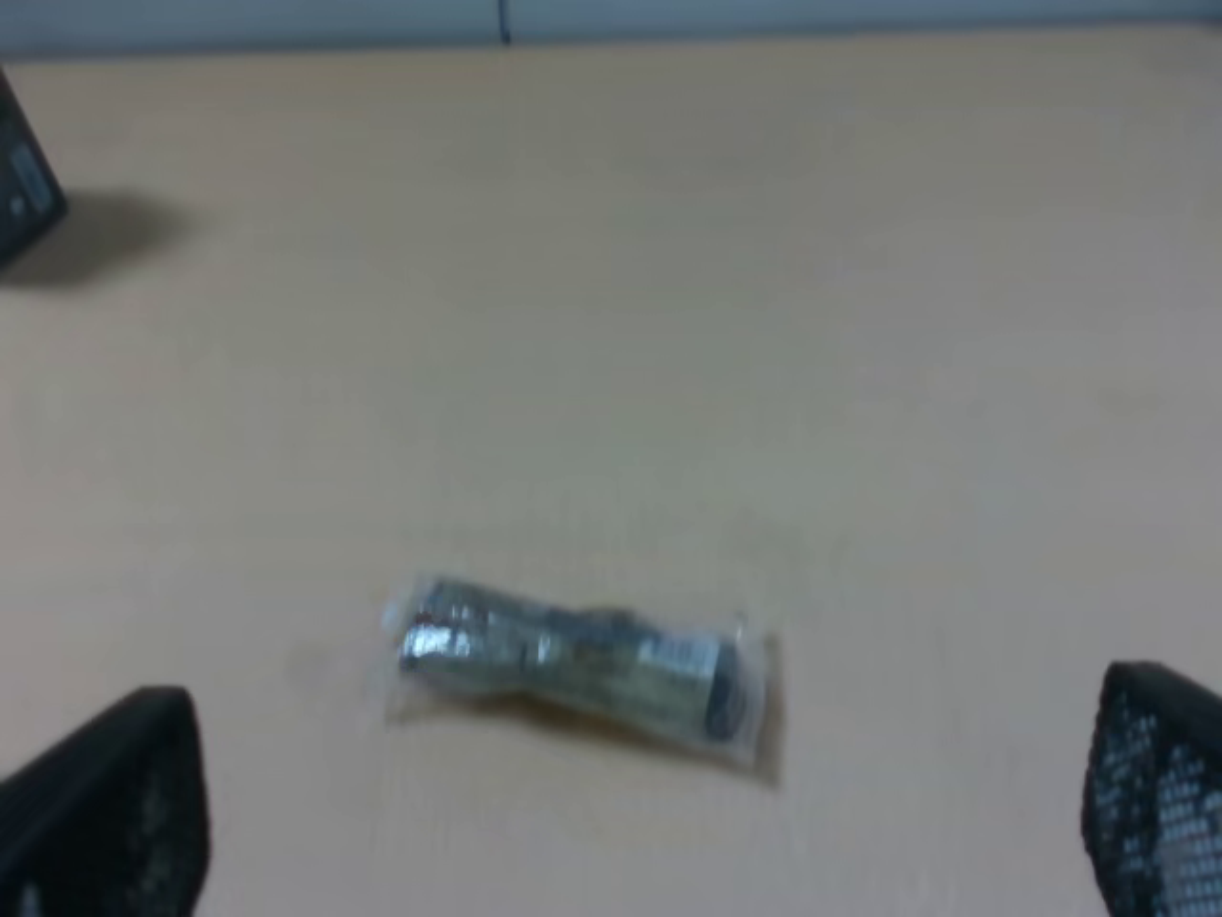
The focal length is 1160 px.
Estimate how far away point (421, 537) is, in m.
0.445
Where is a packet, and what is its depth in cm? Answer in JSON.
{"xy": [583, 669], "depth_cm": 37.0}
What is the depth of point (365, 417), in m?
0.482
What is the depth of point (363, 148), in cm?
59.2
